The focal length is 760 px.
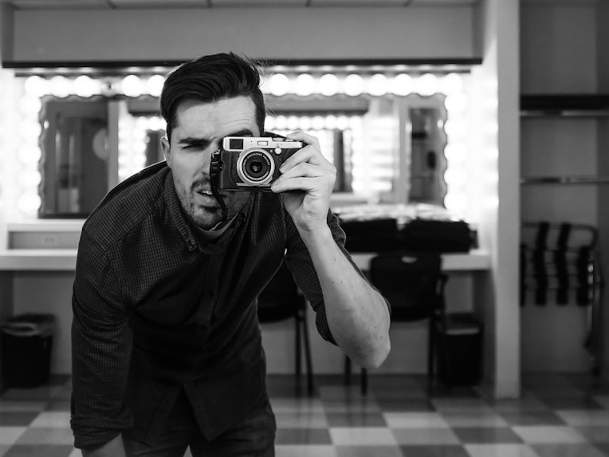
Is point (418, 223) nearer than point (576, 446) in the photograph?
No

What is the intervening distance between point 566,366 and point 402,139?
5.44 feet

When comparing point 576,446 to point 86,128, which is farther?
point 86,128

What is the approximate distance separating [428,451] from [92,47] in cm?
290

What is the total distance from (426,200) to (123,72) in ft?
6.30

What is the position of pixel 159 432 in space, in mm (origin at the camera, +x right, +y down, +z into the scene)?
(-285, 400, 1490)

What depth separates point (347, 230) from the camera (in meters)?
4.08

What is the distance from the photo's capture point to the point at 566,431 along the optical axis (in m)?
3.42

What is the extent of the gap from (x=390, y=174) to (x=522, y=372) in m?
1.41

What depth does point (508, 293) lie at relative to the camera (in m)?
4.03

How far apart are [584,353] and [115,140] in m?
3.07

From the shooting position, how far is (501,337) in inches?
159

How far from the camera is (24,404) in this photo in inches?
149

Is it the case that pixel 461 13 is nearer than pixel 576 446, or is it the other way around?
pixel 576 446

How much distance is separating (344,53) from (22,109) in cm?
191

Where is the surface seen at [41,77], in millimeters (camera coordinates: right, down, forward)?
(-1532, -877, 4393)

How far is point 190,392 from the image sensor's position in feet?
4.90

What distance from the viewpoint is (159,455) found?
1.50 meters

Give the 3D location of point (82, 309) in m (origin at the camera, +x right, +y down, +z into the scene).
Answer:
(-0.38, 0.14, 1.30)

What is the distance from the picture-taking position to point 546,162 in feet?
15.0

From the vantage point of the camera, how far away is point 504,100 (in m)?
3.97
